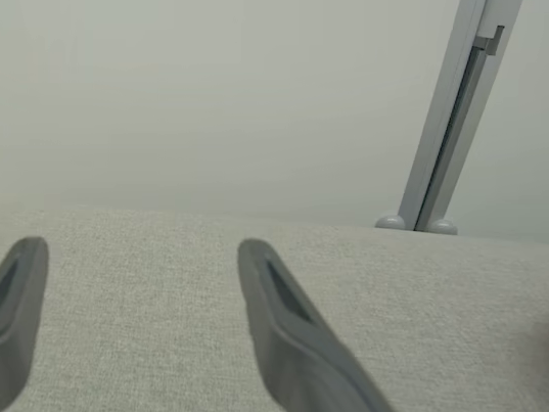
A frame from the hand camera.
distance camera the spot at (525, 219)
81.4cm.
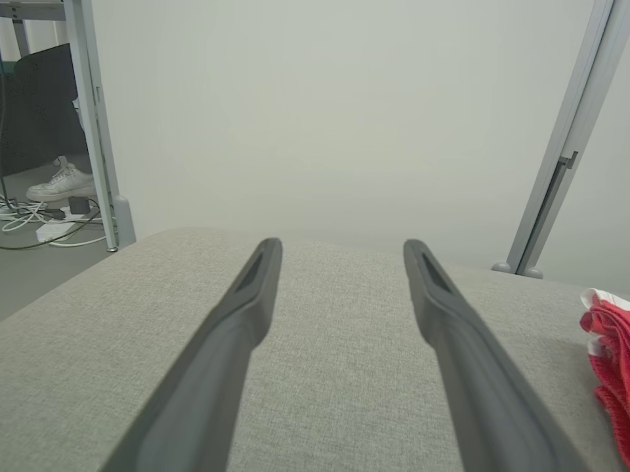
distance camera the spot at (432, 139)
63.9cm.
